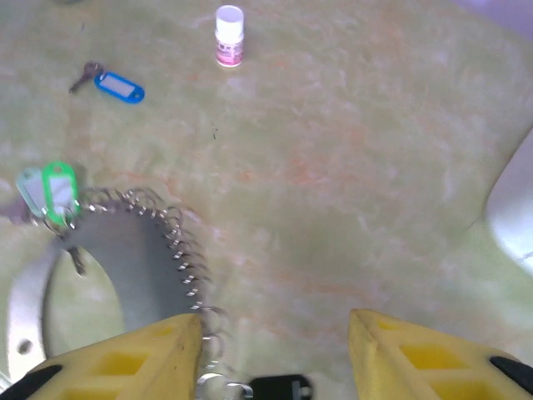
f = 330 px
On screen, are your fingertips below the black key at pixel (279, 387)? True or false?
False.
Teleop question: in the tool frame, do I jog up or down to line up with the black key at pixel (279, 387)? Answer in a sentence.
In the tool frame, the vertical direction toward the black key at pixel (279, 387) is down.
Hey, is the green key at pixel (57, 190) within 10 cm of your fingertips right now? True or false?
false
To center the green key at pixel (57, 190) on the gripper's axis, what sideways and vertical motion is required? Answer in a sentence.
In the gripper's frame, pointing the fingers straight at the green key at pixel (57, 190) calls for a shift of 16.5 cm left and 2.5 cm down.
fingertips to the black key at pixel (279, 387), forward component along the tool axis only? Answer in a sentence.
The remaining forward travel before the fingers are even with the black key at pixel (279, 387) is 7.7 cm.
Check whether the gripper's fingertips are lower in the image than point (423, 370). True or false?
False.
